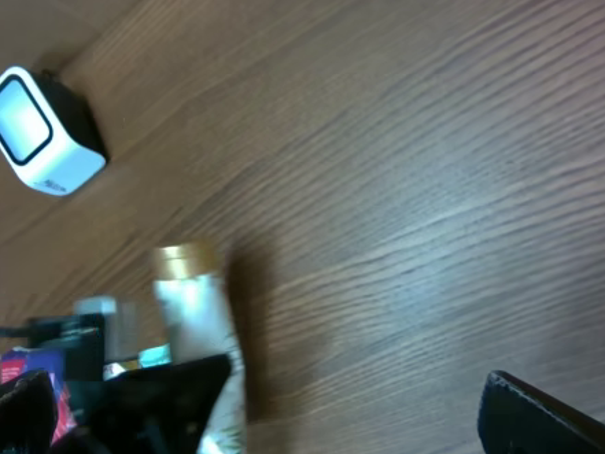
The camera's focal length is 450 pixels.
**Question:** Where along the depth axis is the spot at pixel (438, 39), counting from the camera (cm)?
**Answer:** Maybe 37.4 cm.

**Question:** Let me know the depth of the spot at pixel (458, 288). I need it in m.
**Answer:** 0.352 m or so.

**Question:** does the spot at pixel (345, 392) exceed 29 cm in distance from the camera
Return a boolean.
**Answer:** True

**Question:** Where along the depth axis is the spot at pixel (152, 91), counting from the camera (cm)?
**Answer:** Roughly 49.0 cm from the viewpoint.

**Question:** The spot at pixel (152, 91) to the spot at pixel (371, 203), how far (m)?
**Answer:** Around 0.283 m, point to point.

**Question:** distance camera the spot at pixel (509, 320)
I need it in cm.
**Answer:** I'd say 33.7 cm.

